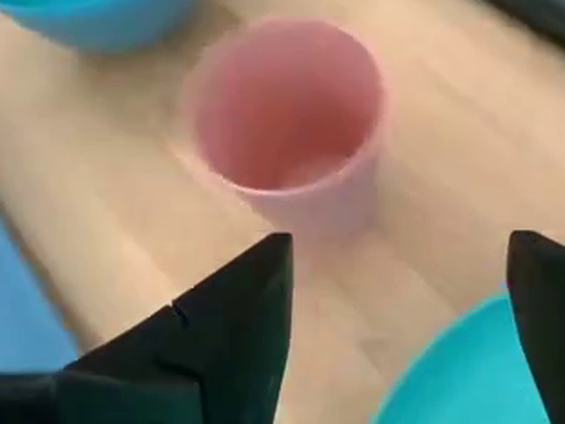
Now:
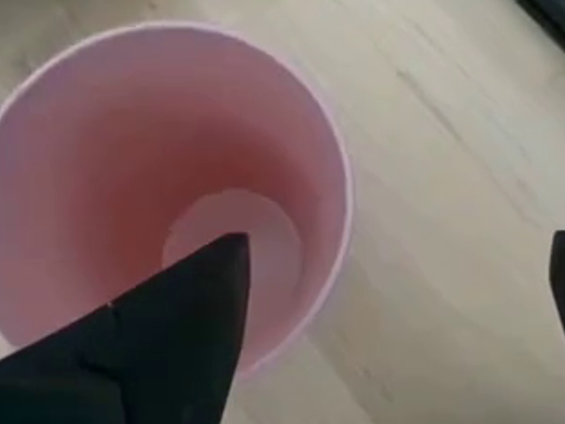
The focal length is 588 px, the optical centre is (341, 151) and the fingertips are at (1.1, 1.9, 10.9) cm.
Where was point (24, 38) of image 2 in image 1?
[167, 90]
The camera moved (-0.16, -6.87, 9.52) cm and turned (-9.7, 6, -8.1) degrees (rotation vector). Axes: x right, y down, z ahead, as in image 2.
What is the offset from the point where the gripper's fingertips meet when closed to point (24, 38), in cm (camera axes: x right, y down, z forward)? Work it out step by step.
Match in image 1: (167, 90)
Lens distortion: small
With the camera's turn undone = (167, 90) rotated by (9.7, -6, 8.1) degrees = (108, -48)
Parallax in y = -48 - 38 = -86 px
Pixels from centre = -48 - 151 = -199 px
Depth = (focal length · move down - pixels from centre · move ahead) / parallax = (588 · (-6.87) - (-199) · 9.52) / (-86) = (-4039.56 - (-1894.48)) / (-86) = -2145.08 / (-86) = 24.9 cm
Right of the camera = (x - centre x) · depth / focal length = (24 - 341) · 24.9 / 588 = -13.4 cm
Down from the camera = (y - centre y) · depth / focal length = (38 - 151) · 24.9 / 588 = -4.8 cm
Offset = (right, down, depth) - fingertips = (-13.4, -4.8, 24.9) - (1.1, 1.9, 10.9) = (-14.5, -6.7, 14.0) cm
Would the fingertips close on that exact spot? no
